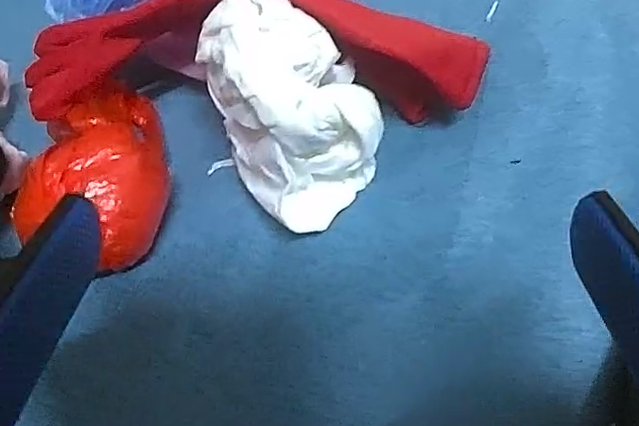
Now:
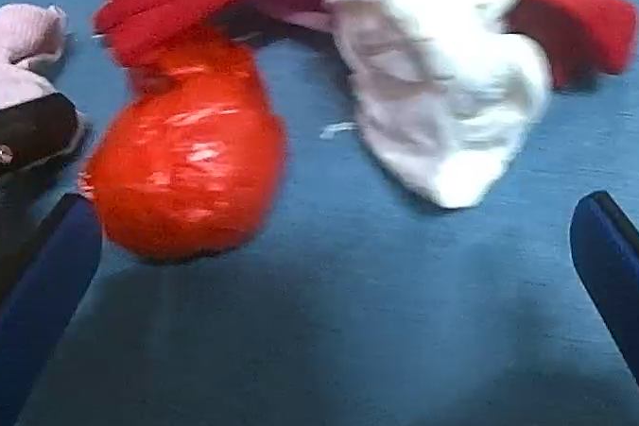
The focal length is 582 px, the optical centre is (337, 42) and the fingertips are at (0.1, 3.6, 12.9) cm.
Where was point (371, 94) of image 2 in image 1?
[237, 137]
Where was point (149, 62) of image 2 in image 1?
[60, 115]
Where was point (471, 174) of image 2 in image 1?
[323, 203]
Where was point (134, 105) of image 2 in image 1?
[46, 152]
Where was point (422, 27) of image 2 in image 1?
[248, 87]
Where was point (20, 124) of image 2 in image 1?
out of view
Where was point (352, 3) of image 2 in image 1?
[208, 63]
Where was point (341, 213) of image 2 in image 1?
[219, 236]
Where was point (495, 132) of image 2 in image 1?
[339, 167]
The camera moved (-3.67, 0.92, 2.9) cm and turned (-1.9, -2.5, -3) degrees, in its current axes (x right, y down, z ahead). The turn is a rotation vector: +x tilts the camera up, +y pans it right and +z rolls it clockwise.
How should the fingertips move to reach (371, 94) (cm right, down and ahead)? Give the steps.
In image 1: (237, 137)
Lens distortion: small
With the camera's turn undone = (237, 137) rotated by (1.9, 2.5, 3) degrees = (259, 112)
Shift in x = 259 - 371 = -112 px
Pixels from centre = 259 - 337 = -78 px
Depth = (focal length × move right - pixels from centre × move ahead) / shift = (582 × (-3.67) - (-78) × 2.9) / (-112) = (-2135.94 - (-226.2)) / (-112) = -1909.74 / (-112) = 17.1 cm
Right of the camera = (x - centre x) × depth / focal length = (371 - 337) × 17.1 / 582 = 1.0 cm
Down from the camera = (y - centre y) × depth / focal length = (94 - 42) × 17.1 / 582 = 1.5 cm
Offset = (right, down, depth) - fingertips = (1.0, 1.5, 17.1) - (0.1, 3.6, 12.9) = (0.9, -2.1, 4.2) cm
Between the fingers? no
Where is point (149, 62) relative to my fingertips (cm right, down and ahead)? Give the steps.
In image 1: (60, 115)
Lens distortion: too large to triangulate
Depth ≈ 16.2 cm
Right of the camera ≈ -5.4 cm
Down from the camera ≈ 0.6 cm
Offset = (right, down, depth) - fingertips = (-5.4, 0.6, 16.2) - (0.1, 3.6, 12.9) = (-5.5, -3.0, 3.3) cm
Between the fingers? no
